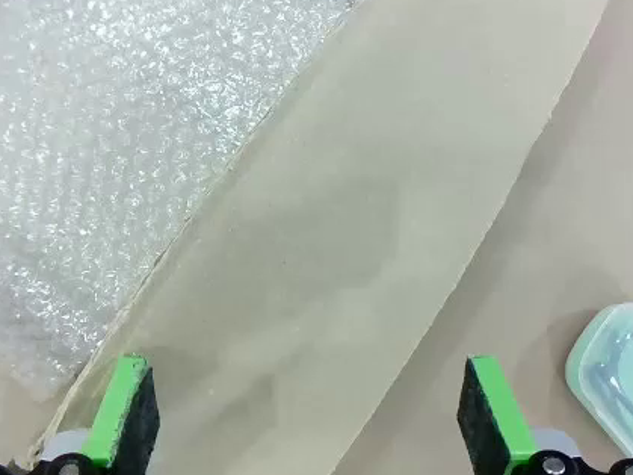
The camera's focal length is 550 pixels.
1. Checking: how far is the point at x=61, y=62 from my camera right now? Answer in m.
0.231 m.
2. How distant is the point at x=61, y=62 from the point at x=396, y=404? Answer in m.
0.229 m.
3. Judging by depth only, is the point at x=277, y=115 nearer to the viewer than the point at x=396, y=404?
Yep.
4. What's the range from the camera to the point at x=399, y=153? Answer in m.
0.188 m.
